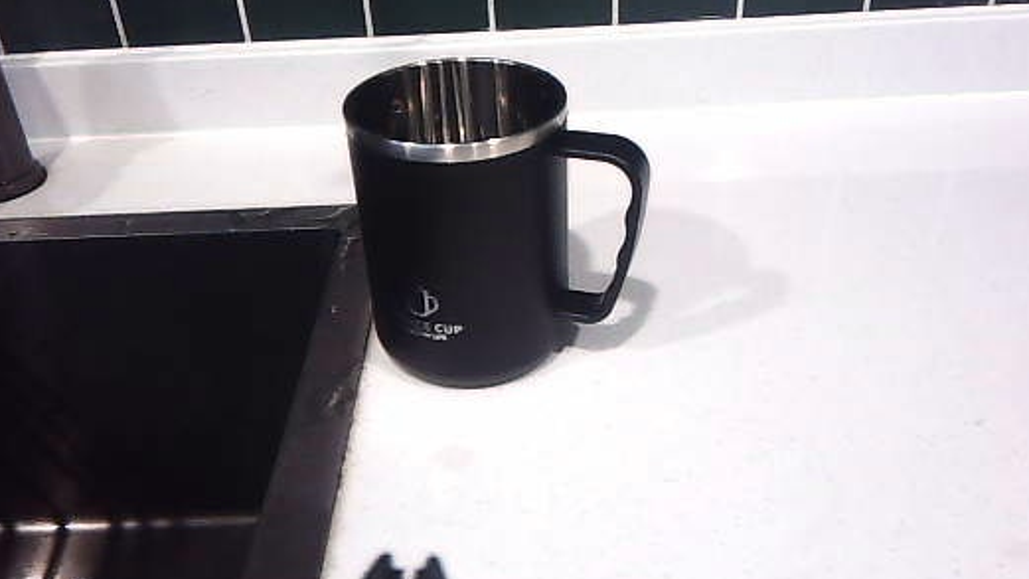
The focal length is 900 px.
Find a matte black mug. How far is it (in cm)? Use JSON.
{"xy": [496, 224], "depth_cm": 31.8}
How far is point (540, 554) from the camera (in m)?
0.291
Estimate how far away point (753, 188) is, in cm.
49.0
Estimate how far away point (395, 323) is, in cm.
35.1
